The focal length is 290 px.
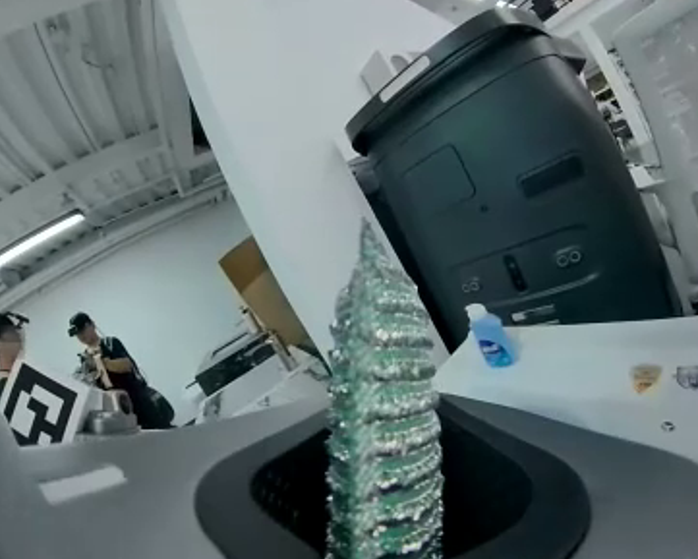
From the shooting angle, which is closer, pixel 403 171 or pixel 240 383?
pixel 403 171

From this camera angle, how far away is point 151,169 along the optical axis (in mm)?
2997

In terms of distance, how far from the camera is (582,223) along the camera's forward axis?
1.368 ft

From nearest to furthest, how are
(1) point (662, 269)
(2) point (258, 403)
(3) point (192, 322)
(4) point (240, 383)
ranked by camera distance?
(1) point (662, 269) → (2) point (258, 403) → (4) point (240, 383) → (3) point (192, 322)

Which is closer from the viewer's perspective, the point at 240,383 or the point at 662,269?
the point at 662,269

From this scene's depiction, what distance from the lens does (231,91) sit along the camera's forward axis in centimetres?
59.1

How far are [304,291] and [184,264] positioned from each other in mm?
3906

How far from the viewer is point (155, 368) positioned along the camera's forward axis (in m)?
3.58

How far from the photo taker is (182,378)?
3667 mm

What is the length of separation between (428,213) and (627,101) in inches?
187.76

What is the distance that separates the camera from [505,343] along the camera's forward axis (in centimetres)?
39.7

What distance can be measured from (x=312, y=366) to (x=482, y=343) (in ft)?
1.95

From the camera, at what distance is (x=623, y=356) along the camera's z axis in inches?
10.16

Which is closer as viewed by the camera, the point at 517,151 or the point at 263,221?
the point at 517,151

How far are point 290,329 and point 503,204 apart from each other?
145.0 cm

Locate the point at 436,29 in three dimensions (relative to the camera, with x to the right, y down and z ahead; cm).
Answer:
(75.8, -245.1, 217.7)

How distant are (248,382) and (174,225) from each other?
360.5 centimetres

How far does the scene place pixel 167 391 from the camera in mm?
3577

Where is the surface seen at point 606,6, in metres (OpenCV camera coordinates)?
(3.597, -4.024, 2.115)

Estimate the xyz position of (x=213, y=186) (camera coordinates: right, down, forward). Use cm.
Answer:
(-182.9, -118.9, 369.7)

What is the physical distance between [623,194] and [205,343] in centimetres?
434.0

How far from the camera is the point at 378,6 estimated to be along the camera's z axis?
75.69 inches

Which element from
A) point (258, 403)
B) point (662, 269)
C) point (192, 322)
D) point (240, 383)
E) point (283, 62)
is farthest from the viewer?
point (192, 322)
